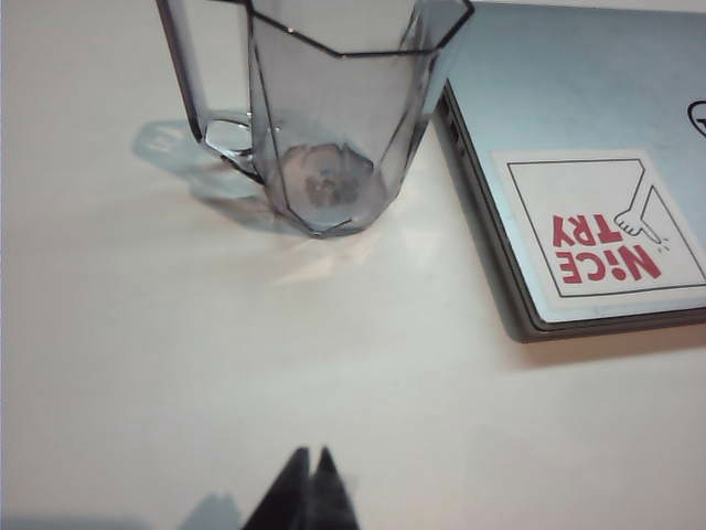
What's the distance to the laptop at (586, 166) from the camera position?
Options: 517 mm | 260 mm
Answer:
260 mm
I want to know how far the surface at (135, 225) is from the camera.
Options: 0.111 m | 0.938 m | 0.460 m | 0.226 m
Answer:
0.226 m
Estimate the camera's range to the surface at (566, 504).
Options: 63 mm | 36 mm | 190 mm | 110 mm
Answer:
190 mm
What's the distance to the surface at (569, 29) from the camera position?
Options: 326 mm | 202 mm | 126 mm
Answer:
326 mm
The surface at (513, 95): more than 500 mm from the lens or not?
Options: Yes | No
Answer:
No
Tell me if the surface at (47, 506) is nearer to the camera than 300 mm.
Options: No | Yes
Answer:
Yes
